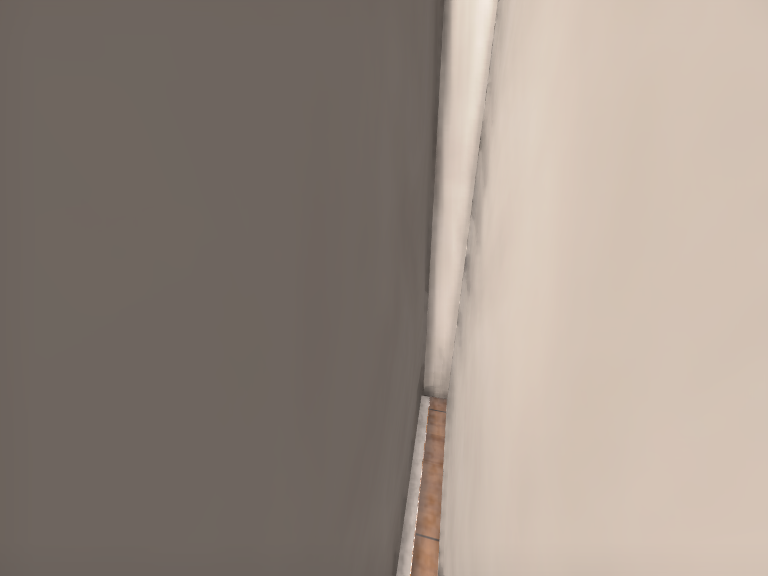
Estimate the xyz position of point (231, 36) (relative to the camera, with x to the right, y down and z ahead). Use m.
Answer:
(-0.045, -0.075, 0.083)

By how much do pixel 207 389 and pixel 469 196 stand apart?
0.968m

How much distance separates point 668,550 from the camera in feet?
0.235

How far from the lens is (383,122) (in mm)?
255

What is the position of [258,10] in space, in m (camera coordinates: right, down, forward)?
(-0.042, -0.092, 0.093)

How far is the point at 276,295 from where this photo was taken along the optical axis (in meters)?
0.117

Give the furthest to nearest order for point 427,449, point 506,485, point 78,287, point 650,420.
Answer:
point 427,449
point 506,485
point 650,420
point 78,287

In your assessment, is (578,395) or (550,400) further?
(550,400)

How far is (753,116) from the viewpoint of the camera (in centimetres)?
6.1

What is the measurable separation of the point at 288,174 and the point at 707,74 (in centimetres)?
13.3

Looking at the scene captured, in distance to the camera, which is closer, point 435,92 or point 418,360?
point 435,92

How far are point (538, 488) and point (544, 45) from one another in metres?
0.325

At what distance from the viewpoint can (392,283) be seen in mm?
368

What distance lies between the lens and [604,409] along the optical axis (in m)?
0.104

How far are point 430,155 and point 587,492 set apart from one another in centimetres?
74.4

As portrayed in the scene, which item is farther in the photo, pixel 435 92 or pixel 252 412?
pixel 435 92

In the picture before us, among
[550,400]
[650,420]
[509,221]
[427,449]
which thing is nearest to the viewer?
[650,420]

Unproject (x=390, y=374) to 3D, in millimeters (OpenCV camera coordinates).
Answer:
(10, 129, 417)

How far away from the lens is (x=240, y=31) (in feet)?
0.283

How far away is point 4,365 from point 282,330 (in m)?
0.080

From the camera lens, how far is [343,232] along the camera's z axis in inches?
7.24

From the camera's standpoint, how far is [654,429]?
0.080 metres

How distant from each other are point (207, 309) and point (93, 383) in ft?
0.098
